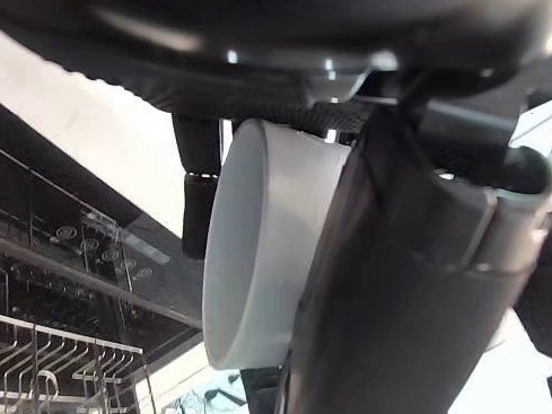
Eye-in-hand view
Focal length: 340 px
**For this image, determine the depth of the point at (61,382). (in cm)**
Roughly 49.3 centimeters.

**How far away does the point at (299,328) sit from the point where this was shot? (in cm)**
About 7.8 centimeters.

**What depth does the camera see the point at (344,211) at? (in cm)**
Roughly 6.2 centimeters.

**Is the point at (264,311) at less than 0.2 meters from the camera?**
yes

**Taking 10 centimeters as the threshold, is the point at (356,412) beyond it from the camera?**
no

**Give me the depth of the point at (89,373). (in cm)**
Roughly 51.0 centimeters.

